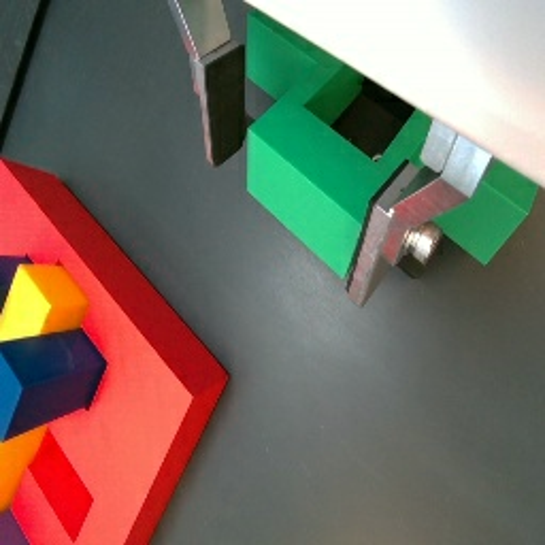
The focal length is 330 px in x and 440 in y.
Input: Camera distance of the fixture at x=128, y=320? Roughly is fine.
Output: Roughly 22 centimetres.
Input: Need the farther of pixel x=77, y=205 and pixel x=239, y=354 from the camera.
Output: Pixel x=77, y=205.
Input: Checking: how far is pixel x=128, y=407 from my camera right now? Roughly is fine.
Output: Roughly 22 centimetres.
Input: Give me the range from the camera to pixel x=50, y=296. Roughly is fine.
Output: Roughly 22 centimetres.
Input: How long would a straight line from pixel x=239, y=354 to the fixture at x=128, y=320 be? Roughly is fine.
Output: Roughly 8 centimetres.
